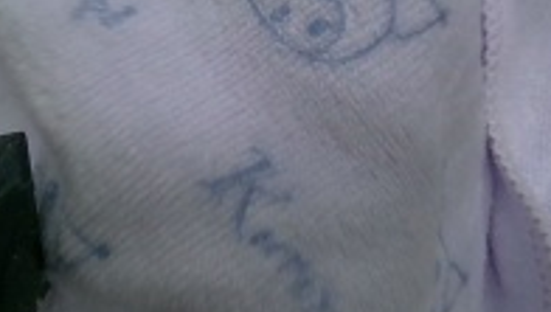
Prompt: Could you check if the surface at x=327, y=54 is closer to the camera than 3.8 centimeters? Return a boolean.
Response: False

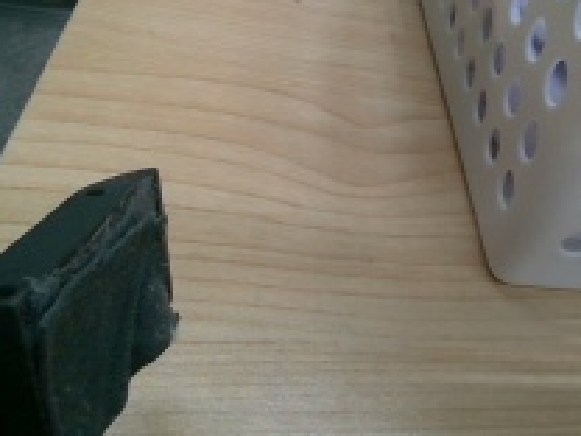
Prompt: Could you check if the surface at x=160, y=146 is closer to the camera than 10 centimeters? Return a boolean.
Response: False

